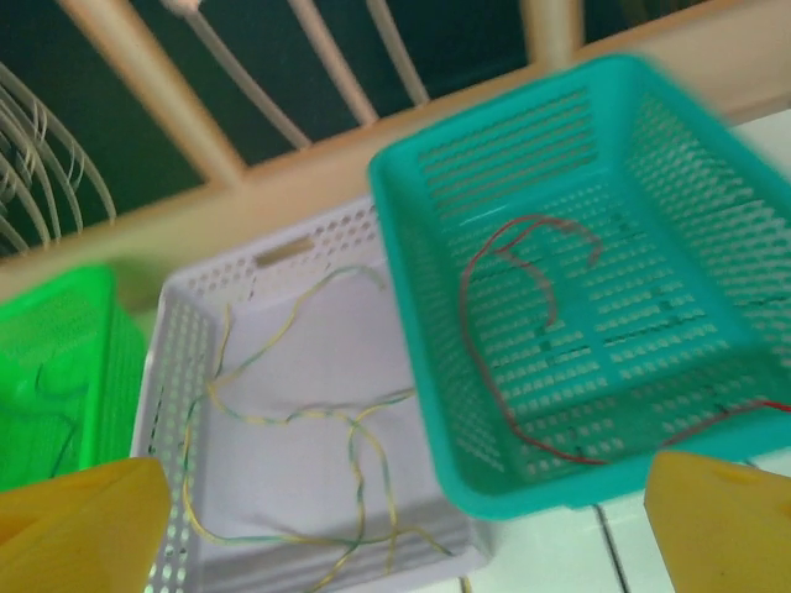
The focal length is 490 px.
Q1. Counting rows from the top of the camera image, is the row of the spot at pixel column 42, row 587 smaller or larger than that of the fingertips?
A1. larger

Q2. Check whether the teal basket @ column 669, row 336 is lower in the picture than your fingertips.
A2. no

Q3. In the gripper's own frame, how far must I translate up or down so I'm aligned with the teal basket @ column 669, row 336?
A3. down 11.8cm

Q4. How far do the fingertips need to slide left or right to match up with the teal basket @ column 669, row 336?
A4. right 20.8cm

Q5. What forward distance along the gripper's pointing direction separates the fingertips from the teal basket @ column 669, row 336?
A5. 25.5cm

